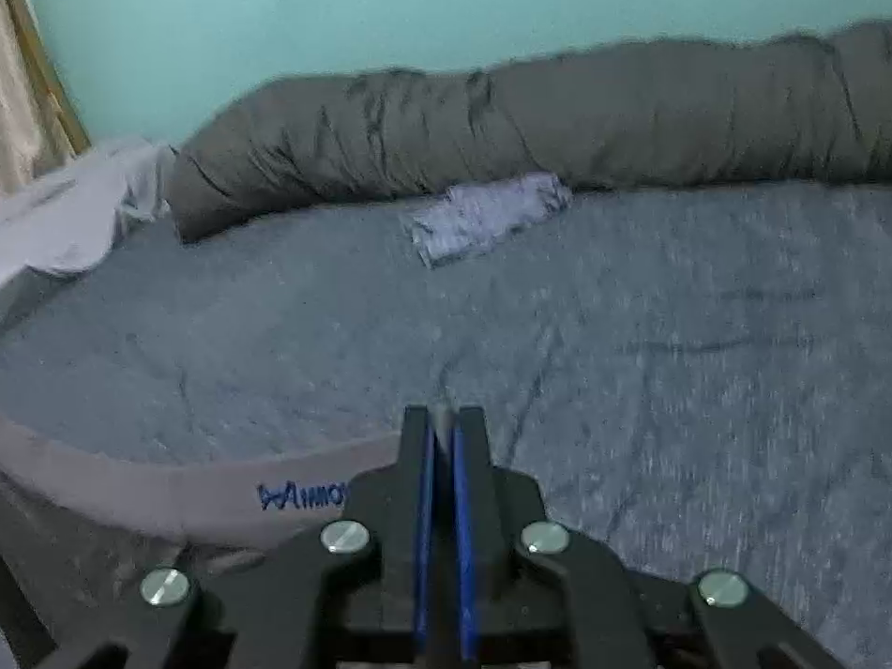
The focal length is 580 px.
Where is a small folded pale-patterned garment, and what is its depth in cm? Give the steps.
Pixel: (489, 216)
Edge pixels: (416, 247), (553, 174)
Size in the image = sqrt((553 - 416)^2 + (247 - 174)^2) = 155 px
Physical size: about 24.1 cm
Distance = focal length * physical size / size in the image = 580 * 24.1 / 155 = 90.2 cm
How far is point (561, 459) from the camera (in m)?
0.469
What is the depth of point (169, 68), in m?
1.480
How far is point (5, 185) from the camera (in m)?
1.520
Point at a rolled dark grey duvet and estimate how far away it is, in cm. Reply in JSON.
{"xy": [629, 113], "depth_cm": 82.2}
